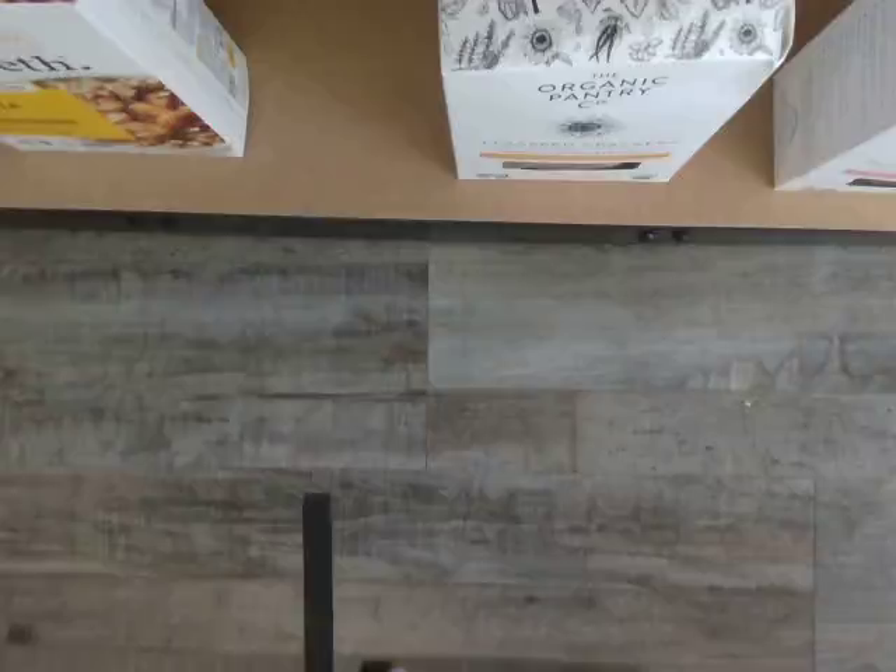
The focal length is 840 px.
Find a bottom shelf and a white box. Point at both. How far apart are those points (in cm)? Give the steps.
Bottom shelf: at (349, 175), depth ≈ 48.3 cm
White box: at (581, 86), depth ≈ 31.7 cm
Difference across the image ≈ 10.9 cm
Depth difference = 48.3 - 31.7 = 16.6 cm
Total distance = √(difference across the image² + depth difference²) = √(10.9² + 16.6²) = 19.9 cm
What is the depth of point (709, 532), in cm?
54.2
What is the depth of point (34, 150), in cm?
48.2
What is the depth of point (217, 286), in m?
0.56
